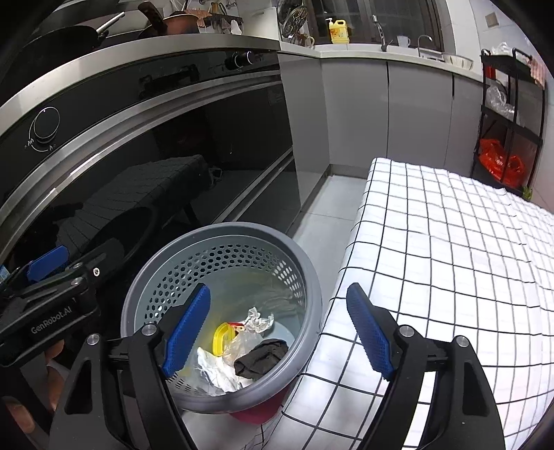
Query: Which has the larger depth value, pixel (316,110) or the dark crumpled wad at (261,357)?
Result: pixel (316,110)
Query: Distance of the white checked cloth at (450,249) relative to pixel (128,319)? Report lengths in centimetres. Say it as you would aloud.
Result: forty-seven centimetres
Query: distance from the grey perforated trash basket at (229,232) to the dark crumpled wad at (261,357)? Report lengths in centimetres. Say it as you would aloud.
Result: twenty centimetres
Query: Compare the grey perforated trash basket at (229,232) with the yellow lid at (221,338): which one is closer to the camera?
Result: the grey perforated trash basket
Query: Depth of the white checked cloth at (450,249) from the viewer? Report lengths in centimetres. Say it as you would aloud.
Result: twenty-four centimetres
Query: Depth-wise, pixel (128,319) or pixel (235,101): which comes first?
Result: pixel (128,319)
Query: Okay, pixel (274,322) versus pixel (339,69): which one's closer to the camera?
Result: pixel (274,322)
